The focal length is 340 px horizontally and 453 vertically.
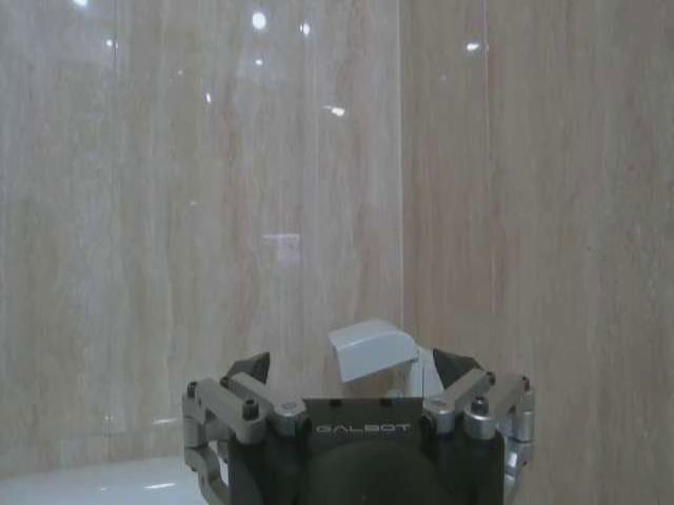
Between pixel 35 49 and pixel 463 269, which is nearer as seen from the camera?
pixel 463 269

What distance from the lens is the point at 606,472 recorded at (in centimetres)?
24.7

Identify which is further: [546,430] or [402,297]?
[402,297]

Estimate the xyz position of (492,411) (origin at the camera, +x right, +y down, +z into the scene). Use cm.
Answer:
(5.7, 4.2, 13.0)

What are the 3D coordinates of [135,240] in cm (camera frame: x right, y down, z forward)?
(-31.6, -2.5, 51.8)

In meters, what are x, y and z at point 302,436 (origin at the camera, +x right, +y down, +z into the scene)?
(-0.015, 0.048, 0.126)

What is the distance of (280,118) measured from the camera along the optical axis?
576 millimetres

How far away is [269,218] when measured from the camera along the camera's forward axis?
56.2 centimetres

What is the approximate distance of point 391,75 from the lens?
0.620m

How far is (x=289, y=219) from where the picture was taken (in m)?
0.568

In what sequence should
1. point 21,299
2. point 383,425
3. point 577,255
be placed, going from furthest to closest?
1. point 21,299
2. point 577,255
3. point 383,425

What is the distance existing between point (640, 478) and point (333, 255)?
428 millimetres

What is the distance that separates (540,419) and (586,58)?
0.751 feet

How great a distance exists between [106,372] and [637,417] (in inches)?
23.90

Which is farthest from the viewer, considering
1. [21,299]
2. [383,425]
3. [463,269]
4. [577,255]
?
[21,299]

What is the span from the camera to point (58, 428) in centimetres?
48.1

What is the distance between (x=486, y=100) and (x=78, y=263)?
58.1 cm

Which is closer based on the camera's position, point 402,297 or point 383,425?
point 383,425

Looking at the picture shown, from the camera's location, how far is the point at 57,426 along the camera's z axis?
481 mm

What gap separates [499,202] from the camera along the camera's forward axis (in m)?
0.364

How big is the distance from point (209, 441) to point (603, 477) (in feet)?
0.893

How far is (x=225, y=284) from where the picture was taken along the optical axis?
541 mm
